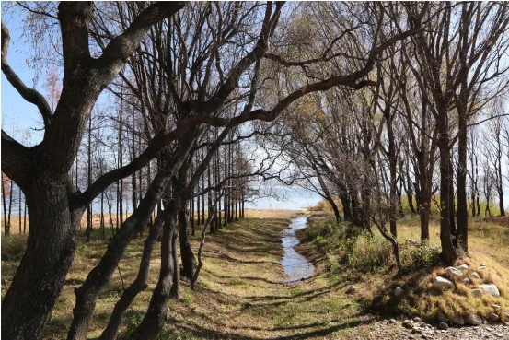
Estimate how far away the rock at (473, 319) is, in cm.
789.5
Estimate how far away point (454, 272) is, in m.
9.008
